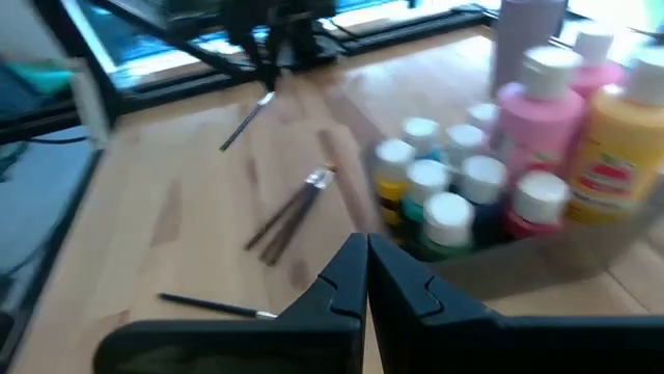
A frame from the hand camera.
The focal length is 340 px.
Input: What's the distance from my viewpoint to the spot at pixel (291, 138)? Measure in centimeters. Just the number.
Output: 47.4
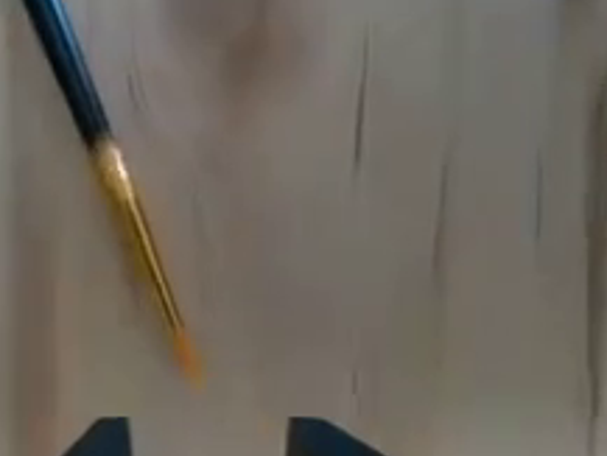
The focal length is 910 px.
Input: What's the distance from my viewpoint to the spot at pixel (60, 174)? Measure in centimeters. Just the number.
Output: 12.2
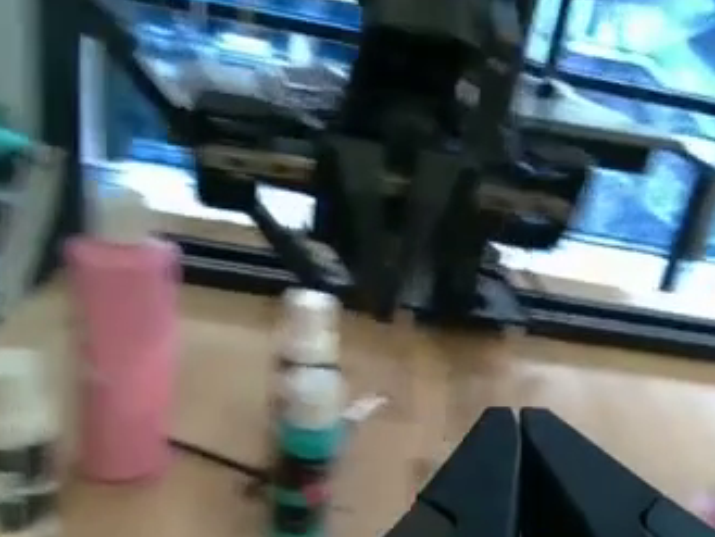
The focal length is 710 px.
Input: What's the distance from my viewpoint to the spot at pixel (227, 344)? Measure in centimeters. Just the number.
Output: 58.8
